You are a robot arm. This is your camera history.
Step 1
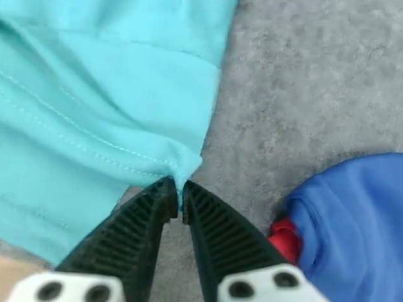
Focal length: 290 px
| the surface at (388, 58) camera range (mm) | 224 |
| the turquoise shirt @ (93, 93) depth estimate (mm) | 143 |
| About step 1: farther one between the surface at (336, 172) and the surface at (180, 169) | surface at (336, 172) |
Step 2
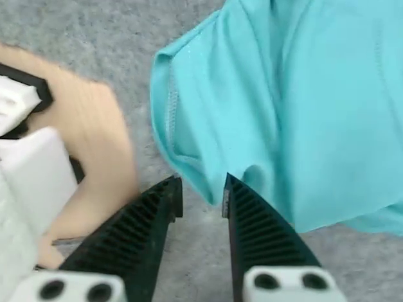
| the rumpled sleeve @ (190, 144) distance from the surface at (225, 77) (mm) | 46 |
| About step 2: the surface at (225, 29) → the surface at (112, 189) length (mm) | 128 |
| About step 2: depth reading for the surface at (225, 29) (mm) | 144 |
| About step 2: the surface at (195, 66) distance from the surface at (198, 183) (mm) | 71 |
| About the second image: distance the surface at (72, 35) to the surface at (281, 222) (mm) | 138 |
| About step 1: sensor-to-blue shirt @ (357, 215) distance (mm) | 197 |
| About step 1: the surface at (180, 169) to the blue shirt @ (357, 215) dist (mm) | 129 |
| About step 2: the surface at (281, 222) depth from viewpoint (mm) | 100 |
